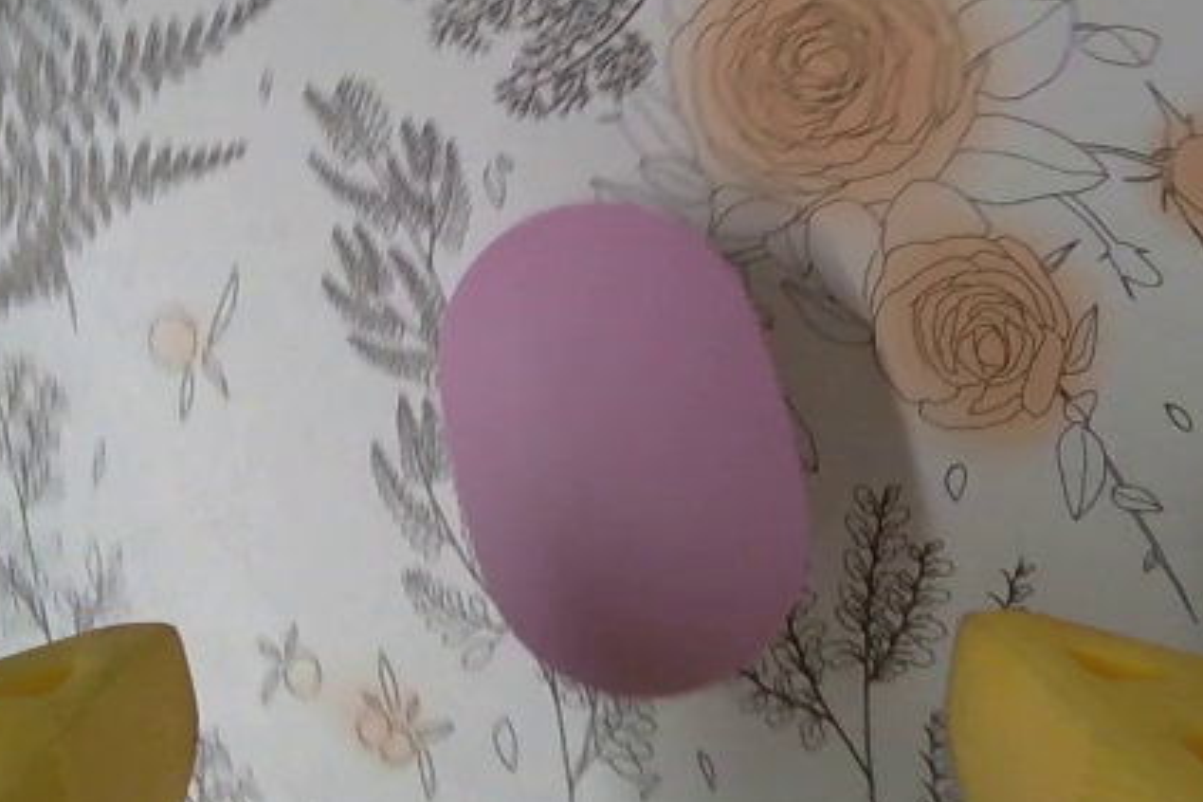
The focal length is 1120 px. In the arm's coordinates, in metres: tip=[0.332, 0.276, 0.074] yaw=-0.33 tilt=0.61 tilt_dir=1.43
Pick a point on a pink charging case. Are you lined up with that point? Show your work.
Pink charging case: pixel (618, 445)
Where the gripper would land if it went straight down: (608, 605)
Gap right in the picture ≈ 0.002 m
Gap up in the picture ≈ 0.019 m
Picture right, in the arm's axes = (cos(yaw), sin(yaw)) = (cos(-0.33), sin(-0.33)) = (0.946, -0.324)
Picture up, in the arm's axes = (-sin(yaw), cos(yaw)) = (0.324, 0.946)
Move = gap right × picture right + gap up × picture up = 0.002 × (0.946, -0.324) + 0.019 × (0.324, 0.946) = (0.008, 0.017) m
Target = tip + move = (0.332, 0.276) + (0.008, 0.017) = (0.340, 0.293) m
Distance to move = √(0.008² + 0.017²) = 0.019 m
Lined up (within 0.02 m)? 0.019 < 0.02, so yes
